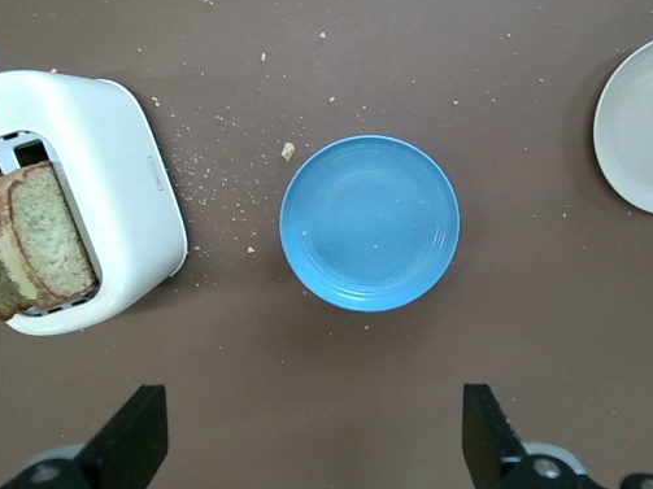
Prompt: Placing a thin print of this photo face down on a lightbox and looking down through the paper, which side would the toaster appear on: right or left?
Response: right

Prompt: Taking the toaster as zero, is the gripper's sideways error toward the camera's right or left?
Response: right

